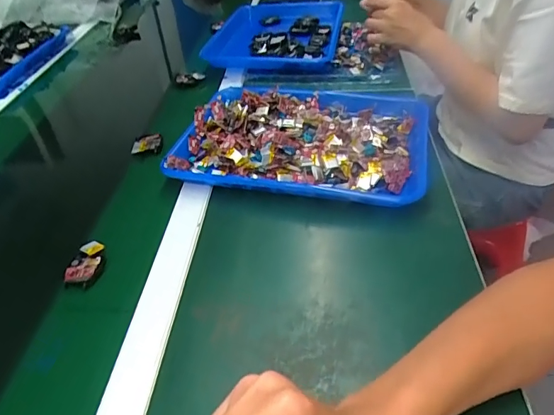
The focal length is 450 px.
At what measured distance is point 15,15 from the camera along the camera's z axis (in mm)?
1105

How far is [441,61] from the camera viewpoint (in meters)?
0.73

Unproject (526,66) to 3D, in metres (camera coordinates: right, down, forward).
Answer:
(0.360, -0.203, 0.642)

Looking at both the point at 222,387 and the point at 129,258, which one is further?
the point at 129,258

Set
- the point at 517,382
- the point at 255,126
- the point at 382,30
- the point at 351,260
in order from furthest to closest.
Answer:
the point at 382,30 → the point at 255,126 → the point at 351,260 → the point at 517,382

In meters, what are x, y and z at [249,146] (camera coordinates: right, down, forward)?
(-0.039, -0.084, 0.613)

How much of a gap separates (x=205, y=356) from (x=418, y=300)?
21.0 cm

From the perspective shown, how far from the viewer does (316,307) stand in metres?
0.43

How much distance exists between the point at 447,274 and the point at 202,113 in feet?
1.32

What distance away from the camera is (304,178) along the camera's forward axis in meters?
0.55

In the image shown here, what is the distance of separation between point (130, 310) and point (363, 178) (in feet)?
1.00

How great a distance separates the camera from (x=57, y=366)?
39.9 centimetres

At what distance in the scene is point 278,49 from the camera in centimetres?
82.0

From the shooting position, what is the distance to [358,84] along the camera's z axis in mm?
769

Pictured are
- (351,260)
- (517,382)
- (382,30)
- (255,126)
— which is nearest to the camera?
(517,382)

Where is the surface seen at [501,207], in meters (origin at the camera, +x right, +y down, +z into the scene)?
(0.422, 0.001, 0.838)

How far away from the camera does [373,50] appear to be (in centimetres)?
85.1

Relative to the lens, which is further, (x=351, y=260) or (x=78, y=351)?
(x=351, y=260)

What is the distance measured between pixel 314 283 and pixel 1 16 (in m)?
1.09

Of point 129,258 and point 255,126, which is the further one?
point 255,126

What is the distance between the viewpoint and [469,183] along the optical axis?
0.82m

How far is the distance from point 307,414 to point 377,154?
41.1cm

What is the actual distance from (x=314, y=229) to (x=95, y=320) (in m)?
0.25
